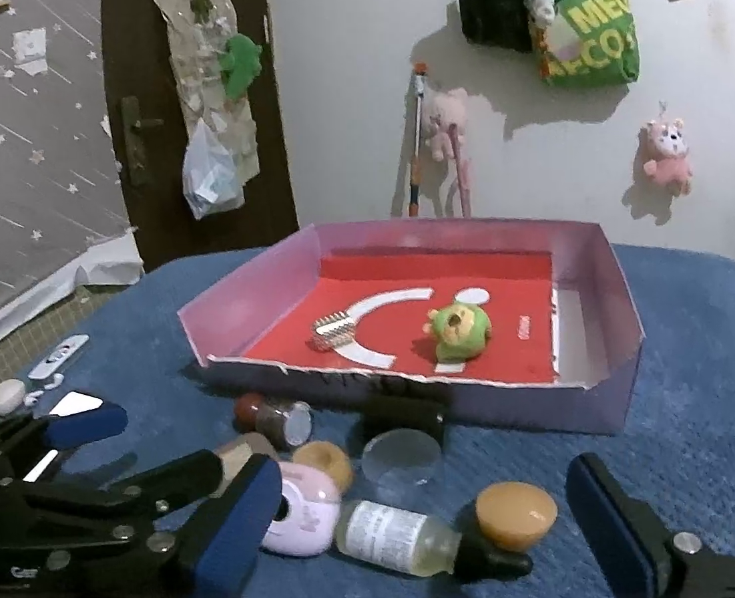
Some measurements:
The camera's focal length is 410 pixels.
<question>Does the pink rounded case at (302, 516) appear deeper in the image than the silver ribbed cylinder at (333, 332)?</question>
<answer>Nope</answer>
<question>Check whether the distance from the camera to the blue textured cloth at (722, 419) exceeds 80 mm.</question>
<answer>Yep</answer>
<question>Tell me how far into the scene the red floor at (505, 301) sits, measured from the camera.</question>
<answer>Estimated at 363 mm.</answer>
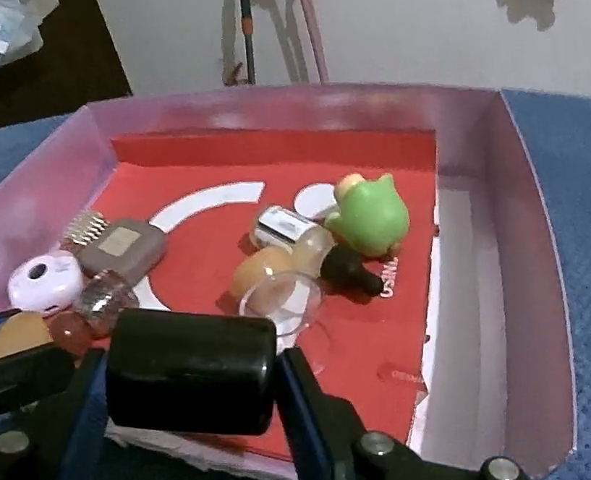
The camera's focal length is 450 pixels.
<question>Does the spot at pixel (408, 276) appear deeper in the image than the black cylinder at (191, 369)?</question>
<answer>Yep</answer>
<question>Check whether the distance from the camera to the spot at pixel (443, 353) exceeds 100 mm.</question>
<answer>Yep</answer>
<question>Tell me how far into the scene the spot at pixel (391, 301) sits, measured from the camera.</question>
<answer>Estimated at 227 mm.</answer>
